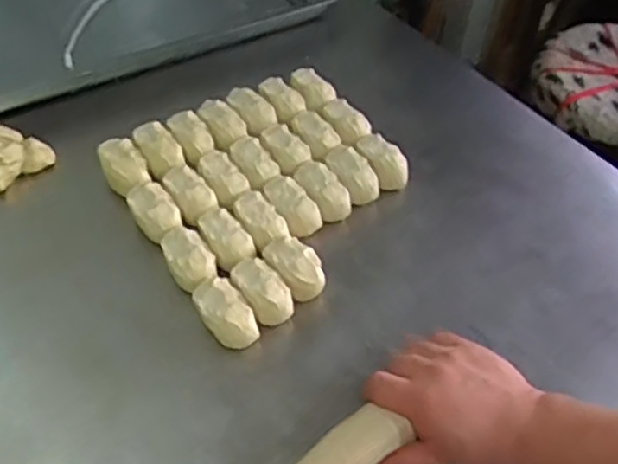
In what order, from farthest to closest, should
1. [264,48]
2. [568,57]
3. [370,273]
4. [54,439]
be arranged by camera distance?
1. [568,57]
2. [264,48]
3. [370,273]
4. [54,439]

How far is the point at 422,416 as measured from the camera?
21.38 inches

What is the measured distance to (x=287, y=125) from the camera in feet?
2.58

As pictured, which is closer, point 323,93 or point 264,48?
point 323,93

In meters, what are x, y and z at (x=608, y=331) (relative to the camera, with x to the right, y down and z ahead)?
(0.289, 0.095, 0.646)

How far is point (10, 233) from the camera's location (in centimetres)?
73.4

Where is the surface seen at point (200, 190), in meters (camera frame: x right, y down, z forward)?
(-0.116, -0.044, 0.721)

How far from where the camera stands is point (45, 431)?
600mm

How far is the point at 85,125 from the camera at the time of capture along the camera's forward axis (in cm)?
82.1

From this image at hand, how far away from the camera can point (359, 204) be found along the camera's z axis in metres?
0.75

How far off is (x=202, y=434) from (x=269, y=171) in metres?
0.29

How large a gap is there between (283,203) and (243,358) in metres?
0.17

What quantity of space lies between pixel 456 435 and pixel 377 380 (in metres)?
0.08

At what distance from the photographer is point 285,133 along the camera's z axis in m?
0.77

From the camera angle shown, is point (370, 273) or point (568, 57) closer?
point (370, 273)

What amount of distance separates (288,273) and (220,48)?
1.250ft

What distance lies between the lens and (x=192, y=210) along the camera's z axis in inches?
27.87

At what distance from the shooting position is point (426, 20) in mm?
1184

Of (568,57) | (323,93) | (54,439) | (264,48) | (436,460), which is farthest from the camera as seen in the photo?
(568,57)

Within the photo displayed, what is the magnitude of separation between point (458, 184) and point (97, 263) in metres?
0.41

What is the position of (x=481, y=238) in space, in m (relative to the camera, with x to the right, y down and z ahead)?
(0.186, 0.007, 0.728)

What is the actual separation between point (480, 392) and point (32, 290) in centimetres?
46.4
